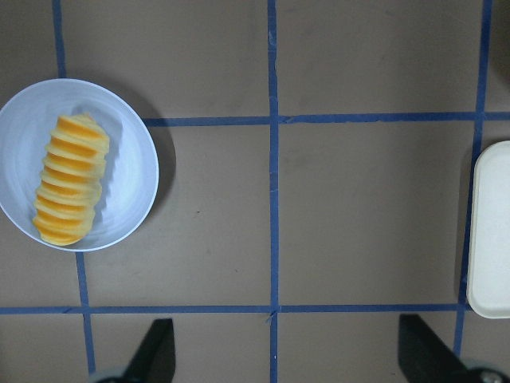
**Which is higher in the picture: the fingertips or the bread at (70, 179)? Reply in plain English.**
In the picture, the bread at (70, 179) appears higher than the fingertips.

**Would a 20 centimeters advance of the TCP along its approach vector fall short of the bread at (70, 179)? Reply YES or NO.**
YES.

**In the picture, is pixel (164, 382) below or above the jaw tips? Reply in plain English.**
In the picture, pixel (164, 382) is below the jaw tips.

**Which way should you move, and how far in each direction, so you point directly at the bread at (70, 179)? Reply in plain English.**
Pointing the fingers straight at the bread at (70, 179) calls for a shift of 21.7 centimeters to the left and 4.8 centimeters up.

